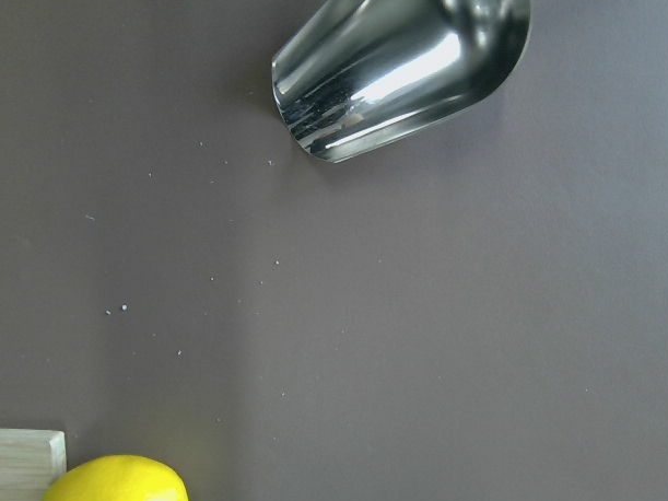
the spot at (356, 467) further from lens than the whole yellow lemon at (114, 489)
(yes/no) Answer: yes
